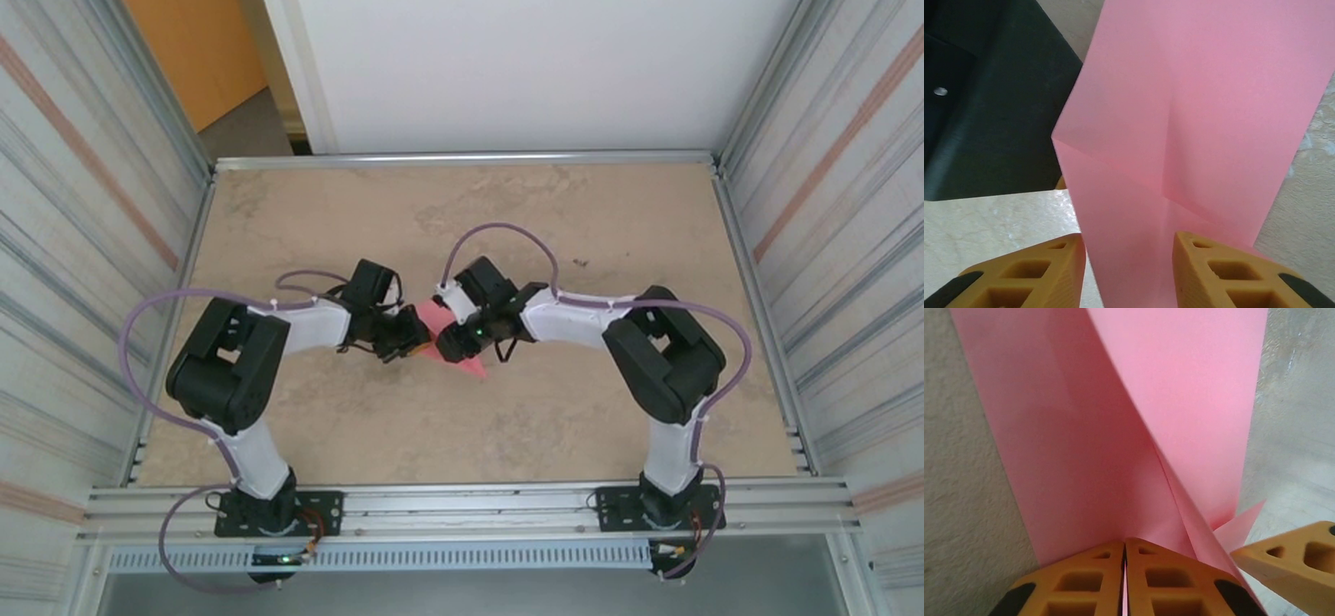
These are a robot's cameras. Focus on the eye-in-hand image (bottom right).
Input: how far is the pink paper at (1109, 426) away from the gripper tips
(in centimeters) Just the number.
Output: 4.7
